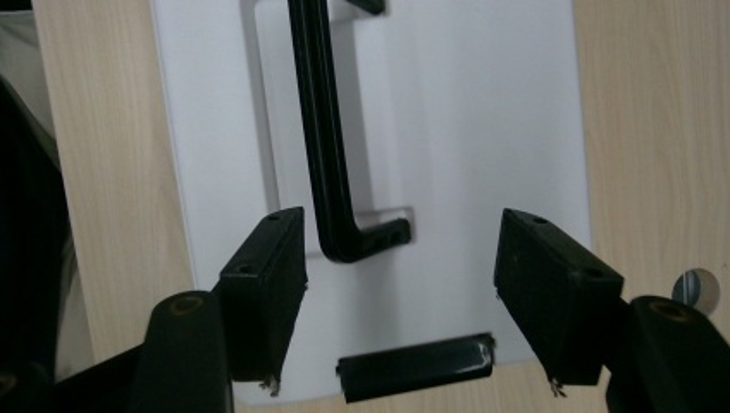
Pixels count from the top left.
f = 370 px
- distance from camera to the handle located at <322, 129>? No need to be exact. Write numbers in words.
- thirteen centimetres
- Find the distance between the point at <427, 178> and the camera. No need to be exact. Write numbers in words.
- sixteen centimetres
- Now find how far the point at <245, 64> is from the end latch located at <415, 365>. No need to be exact. Write numbers in words.
- fourteen centimetres
- what depth is the end latch located at <415, 365> at
No need to be exact. Write numbers in words.
- sixteen centimetres
- Please give distance of the handle located at <322, 129> from the point at <154, 298>. No need to be exact. Write numbers in words.
- twenty-four centimetres
- Find which of the point at <154, 298> and the point at <656, 314> lies farther from the camera.
- the point at <154, 298>
- does the camera sit more than 10 centimetres from the point at <167, 243>
Answer yes or no.
- yes
